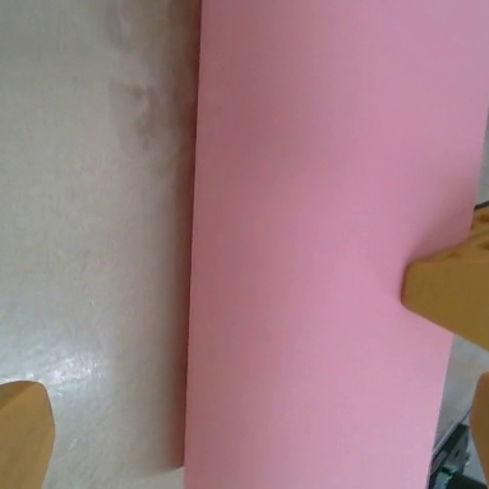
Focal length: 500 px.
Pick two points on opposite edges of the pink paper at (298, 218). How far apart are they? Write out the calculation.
Real size ≈ 8.9 cm
Edge pixels: (195, 214), (469, 226)
Size in the image = √((469 − 195)² + (226 − 214)²) = 274 px
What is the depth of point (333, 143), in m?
0.139
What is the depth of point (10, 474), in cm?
8.0
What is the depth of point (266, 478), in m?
0.161
